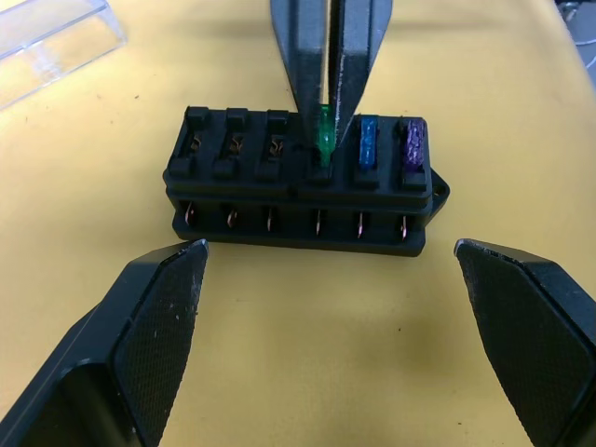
How far is it from the surface at (177,357) over to the teal fuse at (323,140) in mm? Answer: 73
Say the depth of the teal fuse at (323,140). I need it in mm. Answer: 114
Find the depth of the surface at (416,146). I need it in mm. Answer: 120
which of the surface at (299,420) and the surface at (177,357) does the camera see from farther away Answer: surface at (299,420)
What is the distance between the camera and the surface at (413,303) in mm? Answer: 122
Measure the straight-line distance from the surface at (509,349) to the surface at (299,420). I need it in mm. Answer: 62
I'd like the distance from the camera to the surface at (509,349). I need it in mm. Answer: 77
Where along the depth axis is the surface at (147,275), counting from the camera in mm? Answer: 72
